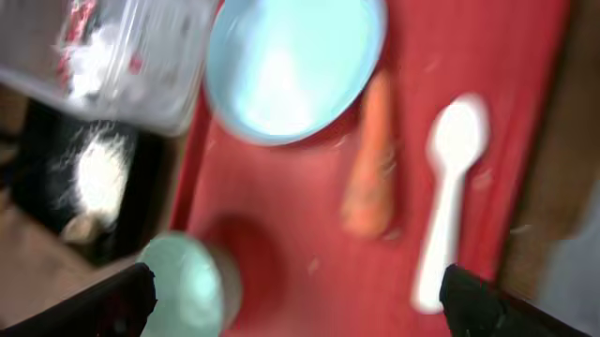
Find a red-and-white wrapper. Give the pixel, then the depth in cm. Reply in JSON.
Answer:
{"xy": [81, 26], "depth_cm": 43.8}

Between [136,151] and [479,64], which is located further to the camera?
[136,151]

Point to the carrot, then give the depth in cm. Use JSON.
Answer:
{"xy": [369, 178], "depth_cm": 23.9}

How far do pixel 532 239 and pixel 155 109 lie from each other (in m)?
0.351

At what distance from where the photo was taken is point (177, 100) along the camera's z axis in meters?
0.335

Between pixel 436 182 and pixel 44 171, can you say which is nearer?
pixel 436 182

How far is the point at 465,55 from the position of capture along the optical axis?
23.6cm

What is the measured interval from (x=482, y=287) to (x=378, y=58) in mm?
231

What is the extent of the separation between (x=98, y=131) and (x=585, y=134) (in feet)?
1.771

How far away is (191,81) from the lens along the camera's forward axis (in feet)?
1.115

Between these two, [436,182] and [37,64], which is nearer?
[436,182]

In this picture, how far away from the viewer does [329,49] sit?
0.285 metres

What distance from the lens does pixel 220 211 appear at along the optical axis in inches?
13.16

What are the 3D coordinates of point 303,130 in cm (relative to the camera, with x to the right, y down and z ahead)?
(0.6, -3.6, 29.1)

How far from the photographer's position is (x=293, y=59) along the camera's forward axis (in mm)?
302

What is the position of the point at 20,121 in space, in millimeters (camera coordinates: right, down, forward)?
(-511, -87, 557)

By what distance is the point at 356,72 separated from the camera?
10.50 inches

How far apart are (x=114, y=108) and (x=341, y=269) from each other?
253 millimetres

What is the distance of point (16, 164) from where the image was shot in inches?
19.50
